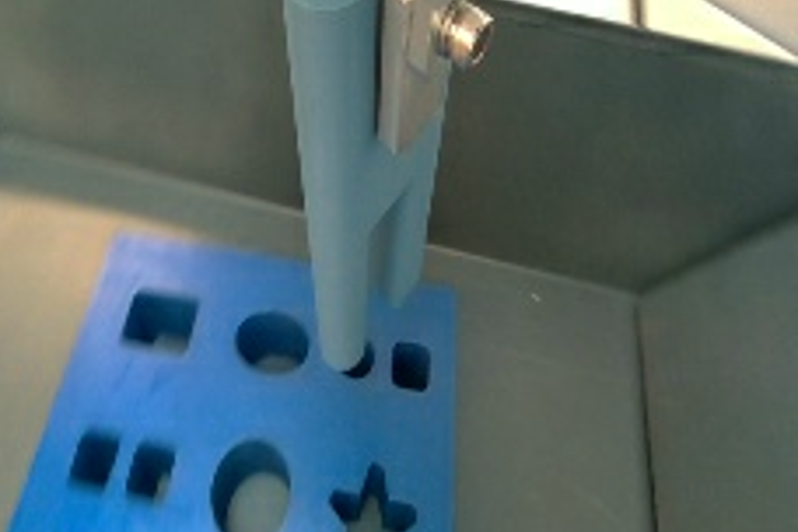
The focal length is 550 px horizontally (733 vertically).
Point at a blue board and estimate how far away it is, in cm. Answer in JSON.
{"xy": [197, 379], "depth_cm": 32.1}
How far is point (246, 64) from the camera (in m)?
0.386
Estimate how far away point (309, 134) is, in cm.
13.8
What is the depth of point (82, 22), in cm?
39.0
